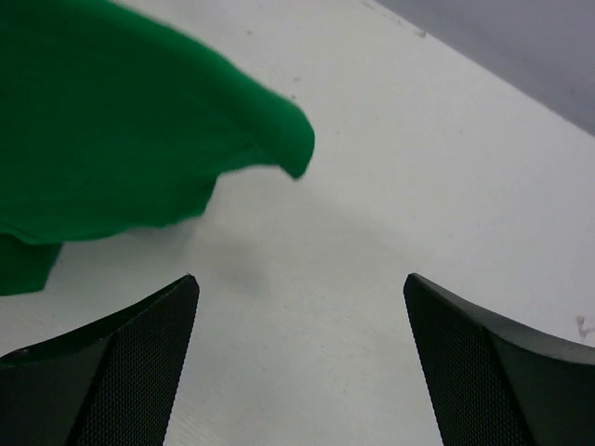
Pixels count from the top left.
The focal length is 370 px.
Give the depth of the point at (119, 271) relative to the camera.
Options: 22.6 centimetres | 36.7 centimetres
36.7 centimetres
